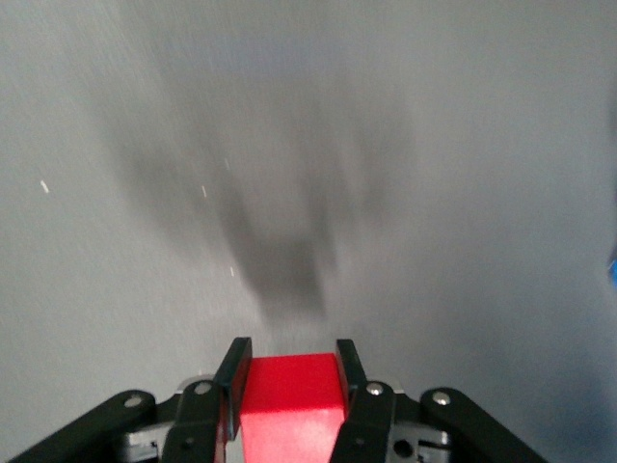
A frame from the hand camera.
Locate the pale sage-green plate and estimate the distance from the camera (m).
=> No pale sage-green plate in this image
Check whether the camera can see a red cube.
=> Yes
